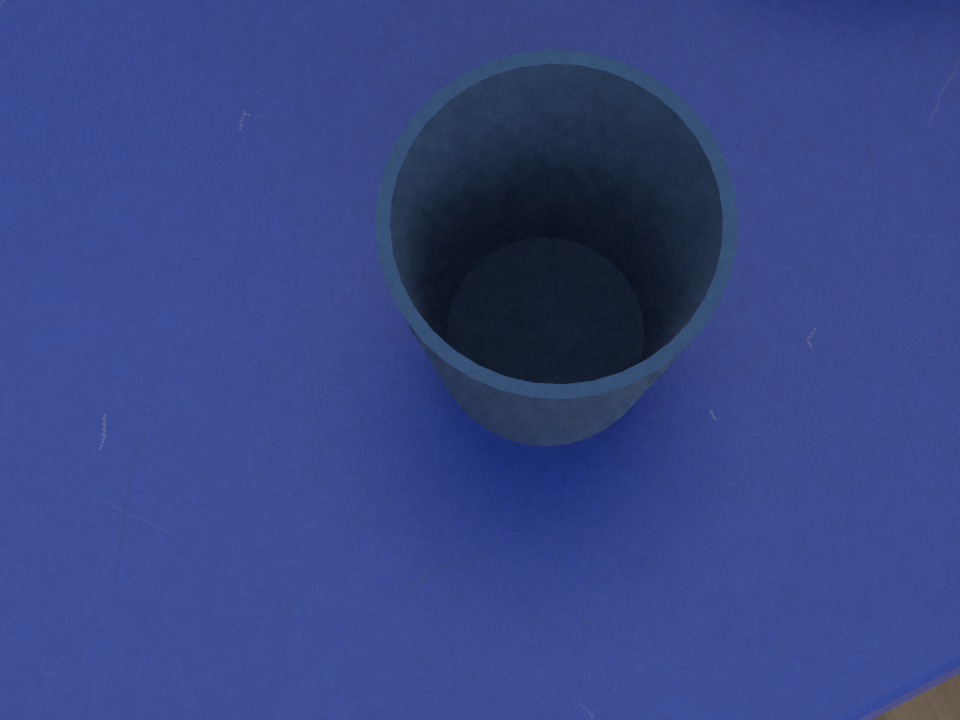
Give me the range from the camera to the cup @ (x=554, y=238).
76.1 centimetres.

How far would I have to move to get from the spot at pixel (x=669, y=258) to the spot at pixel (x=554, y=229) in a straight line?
4.4 centimetres.

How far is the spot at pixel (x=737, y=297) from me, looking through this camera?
76.2 centimetres.

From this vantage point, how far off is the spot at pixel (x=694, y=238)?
69.4 centimetres.

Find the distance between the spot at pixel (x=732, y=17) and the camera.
77.7 centimetres.

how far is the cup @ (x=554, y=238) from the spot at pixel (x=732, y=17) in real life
6.9 centimetres.

